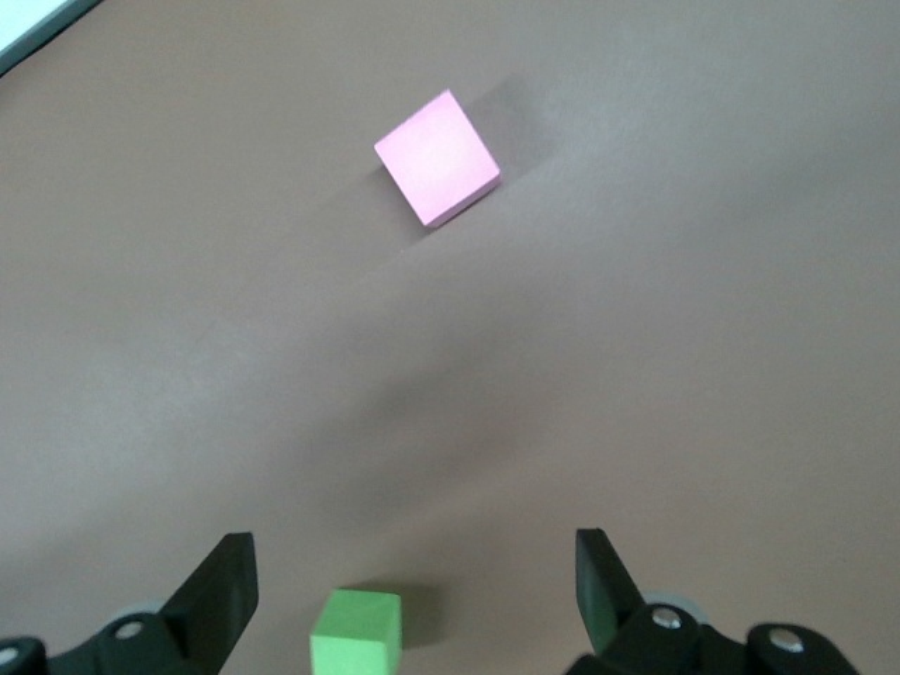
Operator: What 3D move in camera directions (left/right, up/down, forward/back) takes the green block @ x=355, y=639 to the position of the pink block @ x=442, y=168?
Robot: 70mm right, 343mm up, 80mm back.
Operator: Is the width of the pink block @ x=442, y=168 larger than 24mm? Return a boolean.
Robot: True
